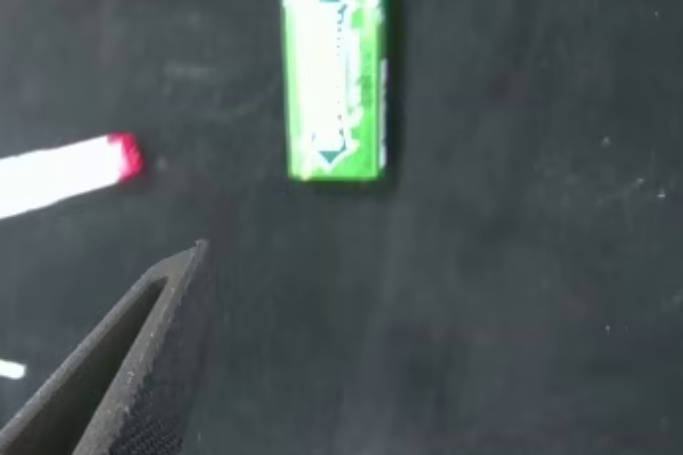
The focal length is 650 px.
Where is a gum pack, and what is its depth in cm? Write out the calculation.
Position in the image: (336, 62)
Edges: (284, 61), (388, 61)
Span in the image = 388 - 284 = 104 px
Real span: about 3.0 cm
Depth = focal length * real span / span in the image = 650 * 3.0 / 104 = 18.8 cm
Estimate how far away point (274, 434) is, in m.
0.252
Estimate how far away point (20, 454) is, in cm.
8.0
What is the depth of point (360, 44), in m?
0.186
